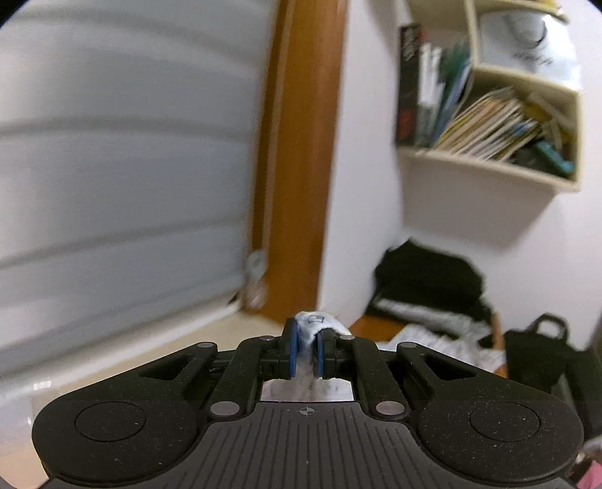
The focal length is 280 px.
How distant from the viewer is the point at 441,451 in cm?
4.4

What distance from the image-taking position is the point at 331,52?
0.359 m

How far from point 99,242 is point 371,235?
614 mm

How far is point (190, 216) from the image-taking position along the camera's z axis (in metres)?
0.347

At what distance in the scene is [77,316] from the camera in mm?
231

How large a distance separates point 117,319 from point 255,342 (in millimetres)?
280

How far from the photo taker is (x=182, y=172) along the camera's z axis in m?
0.317

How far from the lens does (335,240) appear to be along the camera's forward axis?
56.4cm

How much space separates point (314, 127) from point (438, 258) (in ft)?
2.055

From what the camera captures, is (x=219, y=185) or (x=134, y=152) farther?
(x=219, y=185)

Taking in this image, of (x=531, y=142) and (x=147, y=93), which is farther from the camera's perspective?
(x=531, y=142)

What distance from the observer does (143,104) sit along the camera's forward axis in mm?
242

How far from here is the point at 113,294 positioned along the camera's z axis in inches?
10.64

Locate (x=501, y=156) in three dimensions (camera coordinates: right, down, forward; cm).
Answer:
(52.5, -27.2, 60.1)

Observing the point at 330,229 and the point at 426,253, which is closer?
the point at 330,229

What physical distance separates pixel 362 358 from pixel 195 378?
0.051 m

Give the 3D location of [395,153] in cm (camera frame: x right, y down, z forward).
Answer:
(24.9, -29.2, 74.1)

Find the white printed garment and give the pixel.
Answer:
[314,327]
